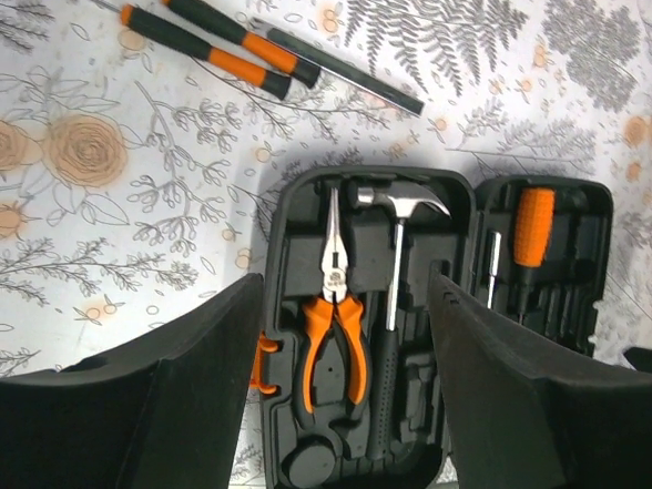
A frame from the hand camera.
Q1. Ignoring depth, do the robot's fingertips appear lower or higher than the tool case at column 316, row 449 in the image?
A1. higher

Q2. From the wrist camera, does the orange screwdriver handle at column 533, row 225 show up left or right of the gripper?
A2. right

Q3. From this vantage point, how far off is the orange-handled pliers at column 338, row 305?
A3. 11.1 in

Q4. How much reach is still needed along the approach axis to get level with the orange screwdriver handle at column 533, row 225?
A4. 5.3 in

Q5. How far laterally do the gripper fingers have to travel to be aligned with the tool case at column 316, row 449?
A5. left: 0.9 in

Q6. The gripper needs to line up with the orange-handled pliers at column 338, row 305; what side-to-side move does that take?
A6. left: 0.3 in

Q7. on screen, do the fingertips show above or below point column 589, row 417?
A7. above

